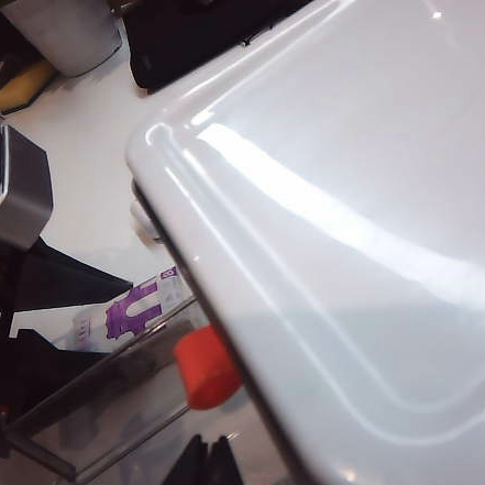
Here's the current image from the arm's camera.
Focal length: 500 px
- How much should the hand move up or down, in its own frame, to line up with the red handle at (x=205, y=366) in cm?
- up 1.3 centimetres
